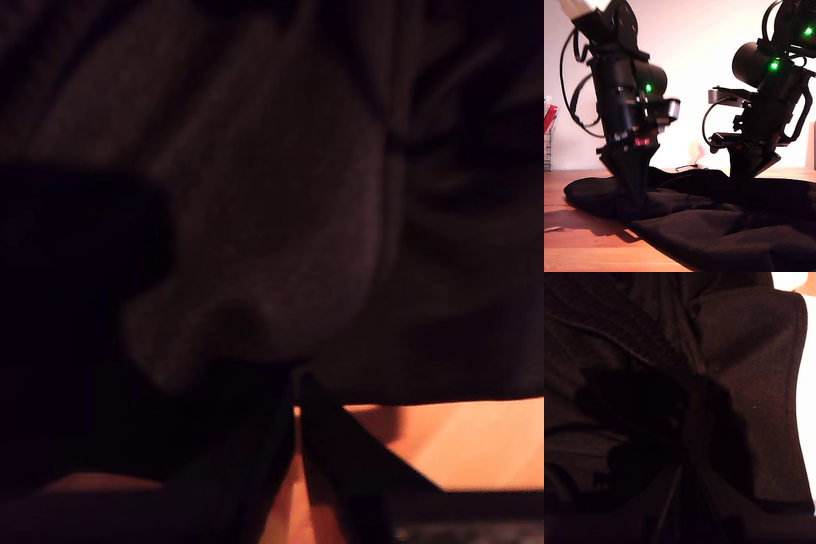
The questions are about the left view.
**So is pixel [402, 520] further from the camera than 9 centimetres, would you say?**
nope

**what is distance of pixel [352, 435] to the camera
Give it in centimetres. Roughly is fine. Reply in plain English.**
Looking through the camera, pixel [352, 435] is about 9 centimetres away.

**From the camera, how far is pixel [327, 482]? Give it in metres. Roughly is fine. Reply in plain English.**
The distance between the lens and pixel [327, 482] is 0.09 metres.

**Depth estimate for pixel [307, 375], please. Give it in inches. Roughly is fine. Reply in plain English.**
The camera sees pixel [307, 375] at a depth of 5 inches.

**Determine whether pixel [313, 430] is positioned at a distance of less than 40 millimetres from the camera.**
nope

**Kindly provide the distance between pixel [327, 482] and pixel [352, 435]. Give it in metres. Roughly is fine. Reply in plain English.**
In the real scene, pixel [327, 482] and pixel [352, 435] are separated by 0.01 metres, point to point.

